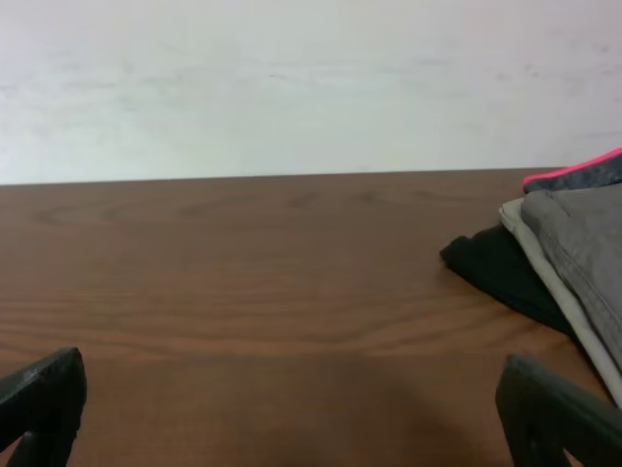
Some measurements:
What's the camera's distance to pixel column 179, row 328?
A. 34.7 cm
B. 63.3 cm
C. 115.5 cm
A
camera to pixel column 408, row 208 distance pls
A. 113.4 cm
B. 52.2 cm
B
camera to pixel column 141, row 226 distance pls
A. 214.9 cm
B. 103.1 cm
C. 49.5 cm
C
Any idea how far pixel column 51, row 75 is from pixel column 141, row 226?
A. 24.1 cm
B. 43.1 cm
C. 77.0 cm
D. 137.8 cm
A
